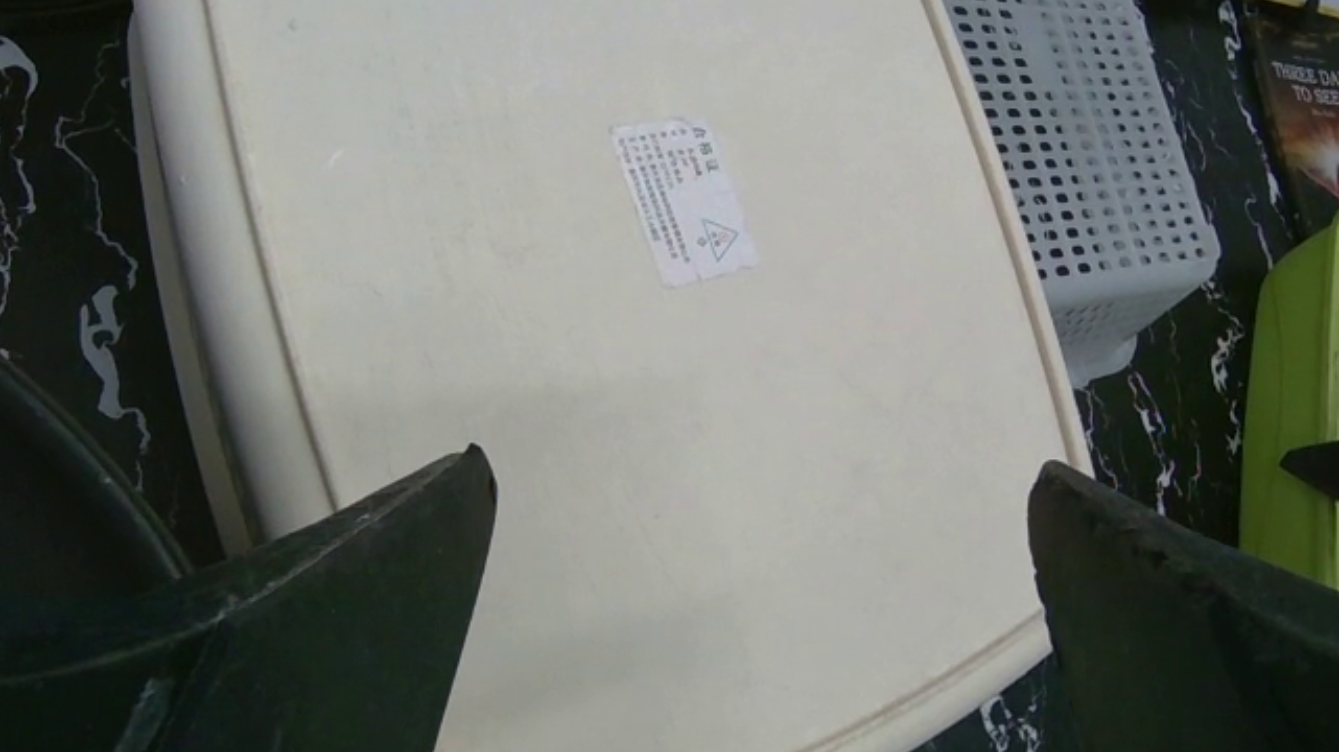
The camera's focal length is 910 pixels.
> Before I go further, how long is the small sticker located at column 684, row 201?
4.7 cm
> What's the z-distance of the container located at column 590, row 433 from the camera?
22.3 cm
